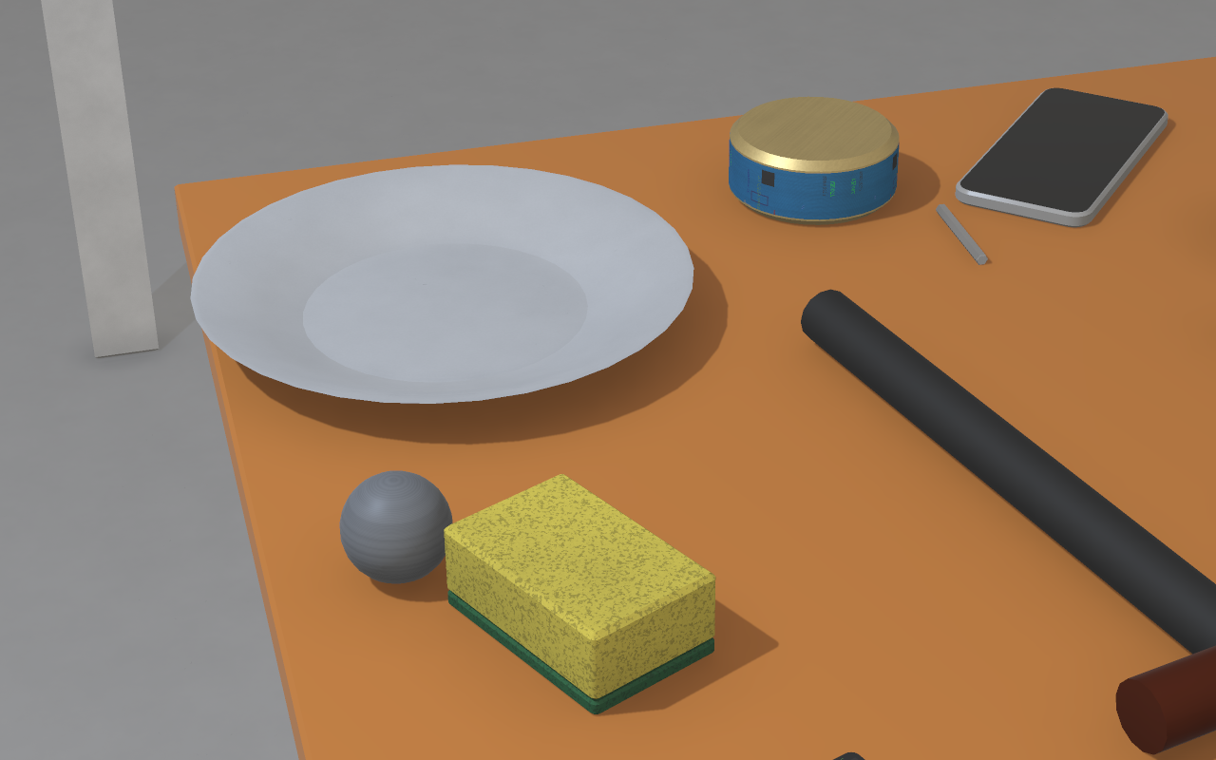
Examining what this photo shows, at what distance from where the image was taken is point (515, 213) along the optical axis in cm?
109.1

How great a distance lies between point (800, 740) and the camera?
76.8cm

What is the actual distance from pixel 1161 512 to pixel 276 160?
2.114 metres

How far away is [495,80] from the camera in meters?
3.082

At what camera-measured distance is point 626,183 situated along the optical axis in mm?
1145

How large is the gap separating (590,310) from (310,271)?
0.451 feet

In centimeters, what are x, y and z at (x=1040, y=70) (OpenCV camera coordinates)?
(60.0, -42.8, 308.7)

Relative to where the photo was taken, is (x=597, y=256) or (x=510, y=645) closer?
(x=510, y=645)

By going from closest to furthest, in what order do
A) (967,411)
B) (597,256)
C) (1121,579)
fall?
(1121,579) → (967,411) → (597,256)

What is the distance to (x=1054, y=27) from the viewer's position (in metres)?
3.223

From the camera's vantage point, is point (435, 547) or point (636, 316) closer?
point (435, 547)

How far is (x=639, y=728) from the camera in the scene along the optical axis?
77.5cm

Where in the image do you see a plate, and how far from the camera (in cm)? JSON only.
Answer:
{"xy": [442, 284], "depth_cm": 104.5}

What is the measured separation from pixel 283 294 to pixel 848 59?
219.3cm

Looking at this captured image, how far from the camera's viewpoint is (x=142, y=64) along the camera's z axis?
123.86 inches

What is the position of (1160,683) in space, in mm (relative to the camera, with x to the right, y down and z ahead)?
(186, 102, 751)

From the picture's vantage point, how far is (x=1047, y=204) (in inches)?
43.30

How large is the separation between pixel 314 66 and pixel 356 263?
2.121 m
